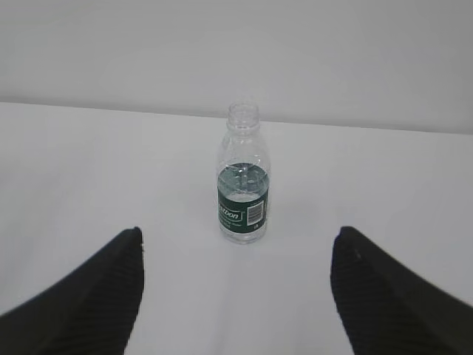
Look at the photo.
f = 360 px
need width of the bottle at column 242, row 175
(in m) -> 0.056 meters.
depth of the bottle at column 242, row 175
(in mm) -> 368 millimeters.
